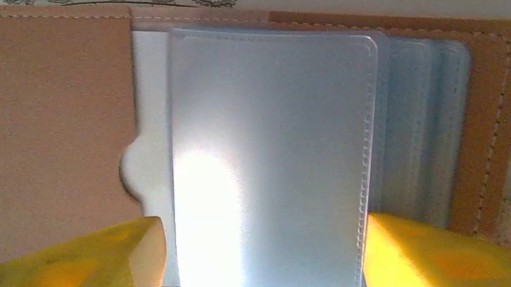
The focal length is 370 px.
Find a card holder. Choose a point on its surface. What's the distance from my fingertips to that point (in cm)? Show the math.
Where the fingertips would meet: at (263, 234), depth ≈ 9.3 cm
Card holder: at (271, 122), depth ≈ 8.9 cm
Ahead = object depth - fingertip depth = 8.9 - 9.3 = -0.4 cm
Right of the fingertips ≈ 0.2 cm
Down from the fingertips ≈ -2.9 cm
Total distance = √(ahead² + right² + down²) = √((-0.4)² + 0.2² + (-2.9)²) = 2.9 cm
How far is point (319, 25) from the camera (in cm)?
9.5
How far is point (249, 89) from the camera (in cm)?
8.9
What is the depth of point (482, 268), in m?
0.065
